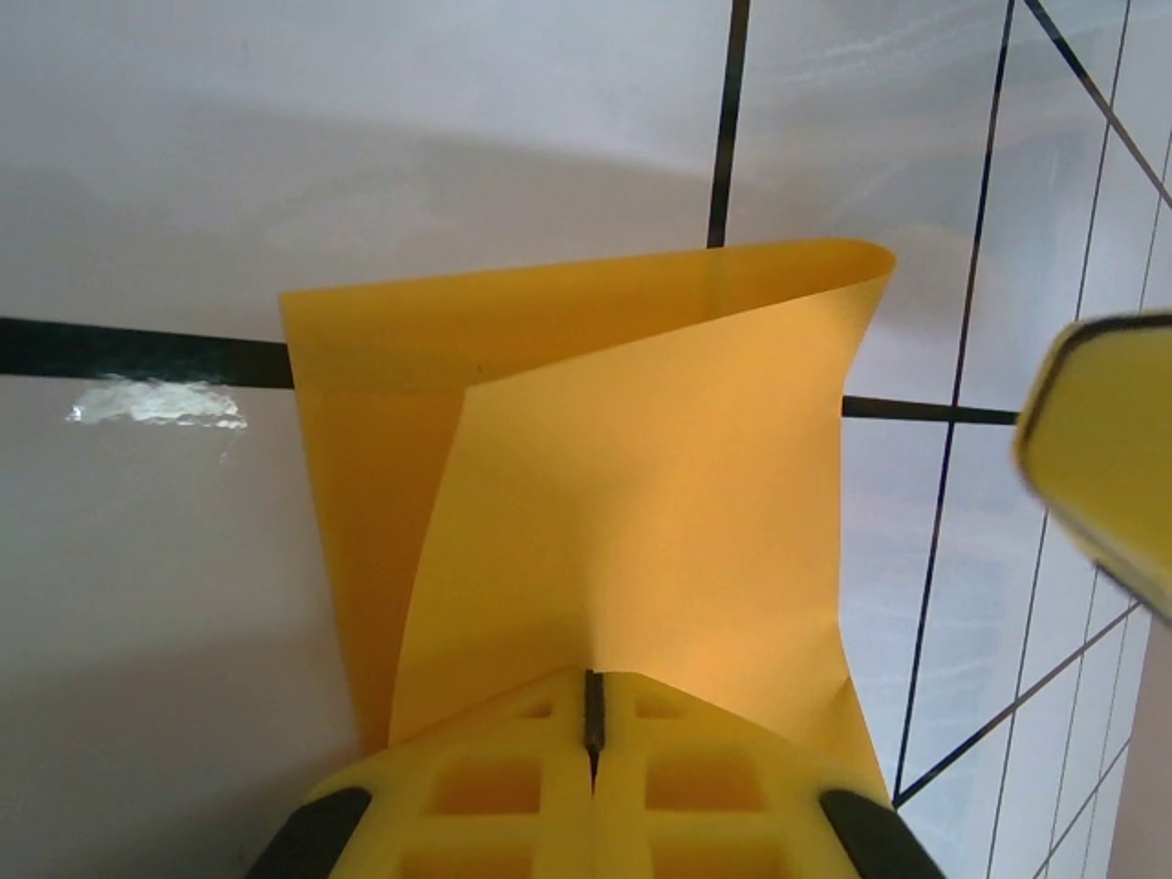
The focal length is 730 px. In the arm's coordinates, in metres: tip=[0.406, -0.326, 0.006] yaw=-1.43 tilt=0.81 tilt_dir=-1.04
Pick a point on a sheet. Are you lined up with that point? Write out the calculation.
Sheet: pixel (623, 513)
Spot straight below the gripper: (575, 697)
Error right in the picture ≈ 0.007 m
Error up in the picture ≈ 0.024 m
Picture right, in the arm's axes = (cos(yaw), sin(yaw)) = (cos(-1.43), sin(-1.43)) = (0.140, -0.990)
Picture up, in the arm's axes = (-sin(yaw), cos(yaw)) = (0.990, 0.140)
Move = error right × picture right + error up × picture up = 0.007 × (0.140, -0.990) + 0.024 × (0.990, 0.140) = (0.025, -0.004) m
Target = tip + move = (0.406, -0.326) + (0.025, -0.004) = (0.431, -0.330) m
Length of the move = √(0.025² + (-0.004)²) = 0.025 m
Lined up (within 0.02 m)? 0.025 ≥ 0.02, so no
